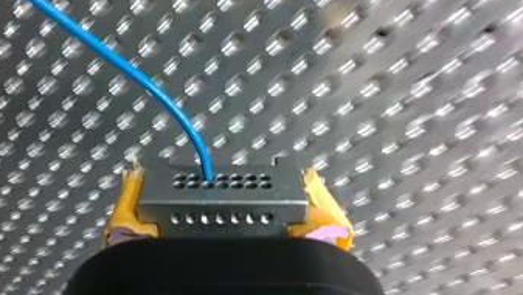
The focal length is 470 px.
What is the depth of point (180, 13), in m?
0.205
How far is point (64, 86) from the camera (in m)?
0.239
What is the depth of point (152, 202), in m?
0.121
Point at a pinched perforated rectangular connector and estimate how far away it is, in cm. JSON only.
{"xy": [242, 205], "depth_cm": 12.1}
